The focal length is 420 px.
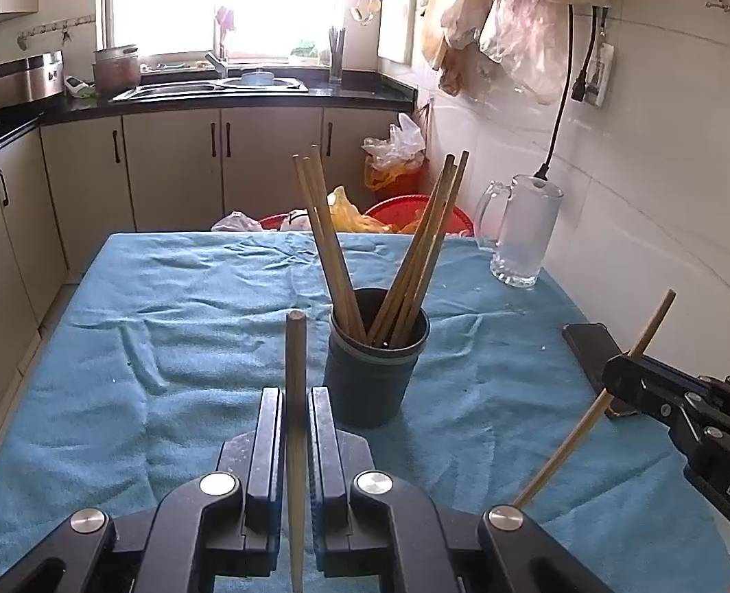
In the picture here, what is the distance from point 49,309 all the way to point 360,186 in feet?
4.507

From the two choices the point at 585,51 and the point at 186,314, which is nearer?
the point at 186,314

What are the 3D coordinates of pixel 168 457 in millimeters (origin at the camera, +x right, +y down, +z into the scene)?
(-158, 135, 303)

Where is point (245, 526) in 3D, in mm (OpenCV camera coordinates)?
(-21, 44, 69)

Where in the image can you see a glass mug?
(523, 233)

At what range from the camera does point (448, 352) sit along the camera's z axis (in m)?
0.472

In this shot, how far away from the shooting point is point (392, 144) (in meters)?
1.325

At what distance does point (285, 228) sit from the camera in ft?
3.229

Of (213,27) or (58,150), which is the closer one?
(58,150)

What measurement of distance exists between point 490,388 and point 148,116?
1.411 m

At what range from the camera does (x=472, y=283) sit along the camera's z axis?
0.601m

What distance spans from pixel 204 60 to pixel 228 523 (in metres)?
2.133

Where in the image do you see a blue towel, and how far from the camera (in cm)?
[162, 315], 44.6 cm

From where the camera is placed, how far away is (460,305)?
1.803 feet

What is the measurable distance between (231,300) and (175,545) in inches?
17.77

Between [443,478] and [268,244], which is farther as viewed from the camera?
[268,244]

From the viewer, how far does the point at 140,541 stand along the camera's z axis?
0.196ft

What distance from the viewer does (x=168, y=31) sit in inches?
62.02

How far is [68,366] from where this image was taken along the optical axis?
35.1cm

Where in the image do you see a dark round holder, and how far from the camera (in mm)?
[372, 377], 326 mm
